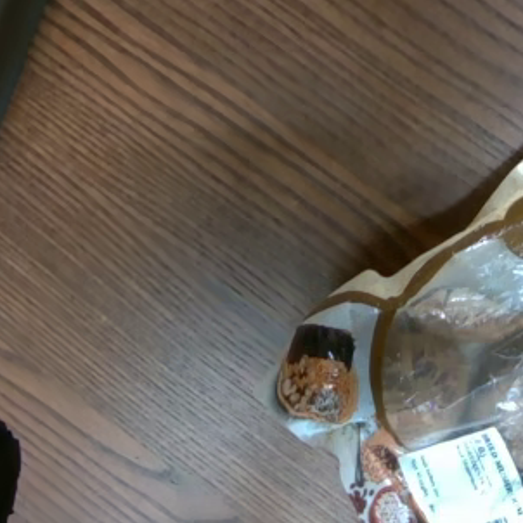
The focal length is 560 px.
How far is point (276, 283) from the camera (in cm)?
23.7
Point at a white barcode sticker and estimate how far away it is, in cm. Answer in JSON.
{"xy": [471, 497], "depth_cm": 20.9}
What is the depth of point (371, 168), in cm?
22.0
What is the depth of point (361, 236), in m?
0.226
